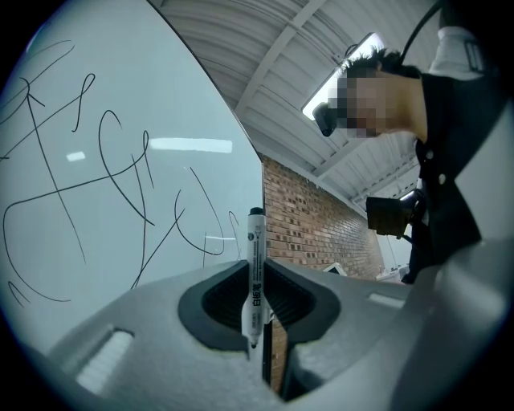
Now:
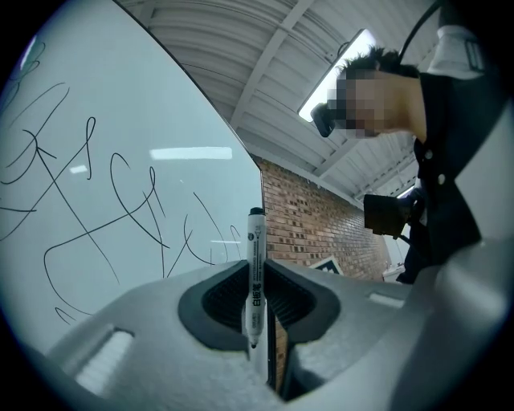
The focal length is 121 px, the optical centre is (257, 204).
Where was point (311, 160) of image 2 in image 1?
[311, 160]
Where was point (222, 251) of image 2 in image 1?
[218, 239]
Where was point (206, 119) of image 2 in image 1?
[210, 100]
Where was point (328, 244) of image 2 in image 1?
[324, 244]
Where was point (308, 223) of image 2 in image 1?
[306, 222]
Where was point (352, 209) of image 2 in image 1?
[349, 211]
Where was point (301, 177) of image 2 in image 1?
[300, 175]
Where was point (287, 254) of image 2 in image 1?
[283, 251]
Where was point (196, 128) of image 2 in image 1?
[199, 106]
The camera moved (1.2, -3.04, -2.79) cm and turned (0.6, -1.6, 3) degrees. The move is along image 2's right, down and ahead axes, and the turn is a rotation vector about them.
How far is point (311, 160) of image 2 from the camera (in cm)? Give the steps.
Same point in image 1: (311, 160)
Lens distortion: small
With the camera's turn undone = (311, 160) rotated by (-0.6, 1.6, -3) degrees = (313, 158)
Parallax in x = 313 − 311 = 2 px, too small to triangulate
Depth by eye ≈ 197.6 cm
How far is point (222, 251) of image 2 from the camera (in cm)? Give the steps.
Same point in image 1: (218, 239)
Lens distortion: small
With the camera's turn undone = (218, 239) rotated by (-0.6, 1.6, -3) degrees = (223, 242)
Parallax in y = 242 − 251 = -9 px, too small to triangulate
Depth by eye ≈ 23.6 cm
